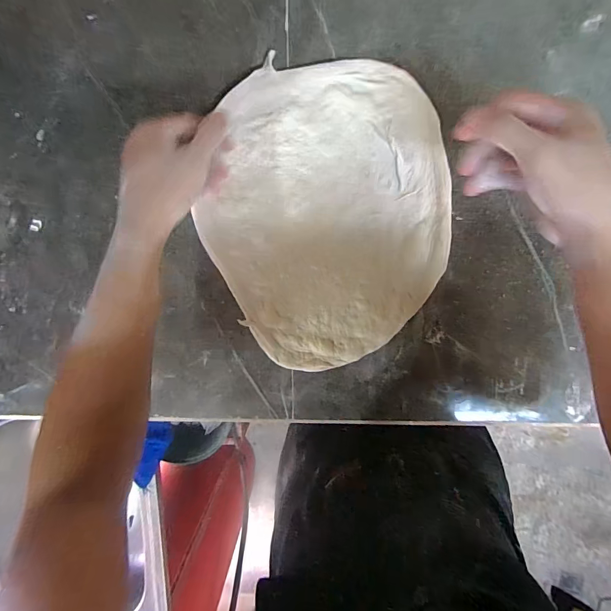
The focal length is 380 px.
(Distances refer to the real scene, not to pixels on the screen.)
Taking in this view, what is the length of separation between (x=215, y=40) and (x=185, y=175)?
0.21 m

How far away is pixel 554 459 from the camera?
1.47m

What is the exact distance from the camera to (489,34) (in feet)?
1.38

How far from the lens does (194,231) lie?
0.47 m

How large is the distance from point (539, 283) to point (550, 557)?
161.4cm

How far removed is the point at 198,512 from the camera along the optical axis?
101.8 centimetres

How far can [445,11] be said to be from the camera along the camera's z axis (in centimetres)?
41.8

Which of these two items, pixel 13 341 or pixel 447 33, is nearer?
pixel 447 33

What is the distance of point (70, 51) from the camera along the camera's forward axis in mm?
453

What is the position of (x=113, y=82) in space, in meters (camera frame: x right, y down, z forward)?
(-0.229, -0.265, 0.458)

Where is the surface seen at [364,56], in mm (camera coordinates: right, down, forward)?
(67, -280, 432)

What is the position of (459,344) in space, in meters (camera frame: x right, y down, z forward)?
(0.193, 0.049, 0.484)

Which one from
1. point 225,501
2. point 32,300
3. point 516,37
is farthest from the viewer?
point 225,501

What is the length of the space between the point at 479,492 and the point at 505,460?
1.15 m

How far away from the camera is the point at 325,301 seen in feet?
1.57

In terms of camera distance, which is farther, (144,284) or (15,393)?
(15,393)

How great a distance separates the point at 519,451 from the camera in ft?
4.93

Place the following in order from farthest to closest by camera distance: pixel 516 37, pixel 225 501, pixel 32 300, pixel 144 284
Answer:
1. pixel 225 501
2. pixel 32 300
3. pixel 516 37
4. pixel 144 284

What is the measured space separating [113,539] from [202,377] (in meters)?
0.21

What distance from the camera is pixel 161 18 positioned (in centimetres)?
44.6

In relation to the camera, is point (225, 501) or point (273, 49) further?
point (225, 501)

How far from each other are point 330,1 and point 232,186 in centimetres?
22.7

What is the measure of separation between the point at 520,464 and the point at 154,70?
1720 millimetres
